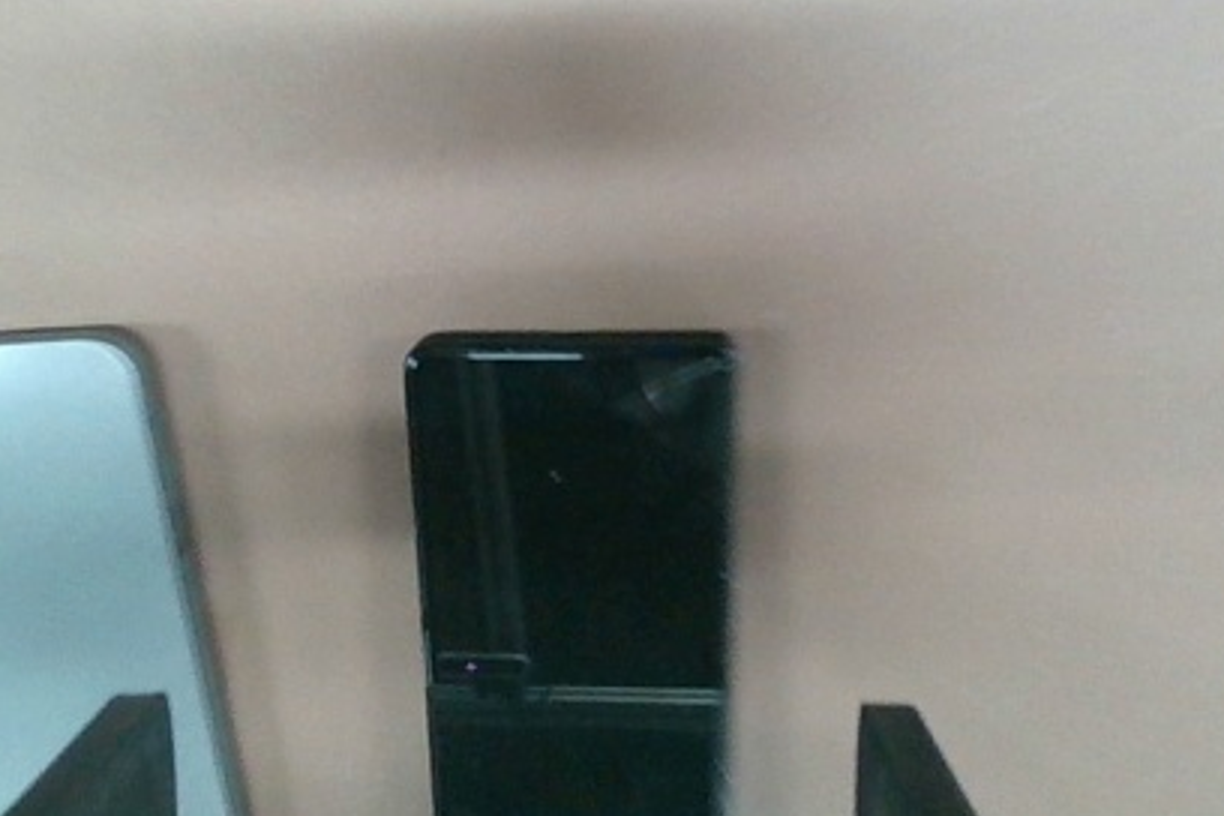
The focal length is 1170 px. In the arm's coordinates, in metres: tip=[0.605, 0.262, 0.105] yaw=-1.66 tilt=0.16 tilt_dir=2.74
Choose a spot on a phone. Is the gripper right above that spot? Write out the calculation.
Phone: pixel (568, 451)
Spot straight below the gripper: (572, 462)
Gap right in the picture ≈ -0.001 m
Gap up in the picture ≈ 0.003 m
Picture right, in the arm's axes = (cos(yaw), sin(yaw)) = (cos(-1.66), sin(-1.66)) = (-0.089, -0.996)
Picture up, in the arm's axes = (-sin(yaw), cos(yaw)) = (0.996, -0.089)
Move = gap right · picture right + gap up · picture up = -0.001 · (-0.089, -0.996) + 0.003 · (0.996, -0.089) = (0.003, 0.001) m
Goal = tip + move = (0.605, 0.262) + (0.003, 0.001) = (0.608, 0.263) m
Length of the move = √(0.003² + 0.001²) = 0.003 m
Lined up (within 0.02 m)? 0.003 < 0.02, so yes
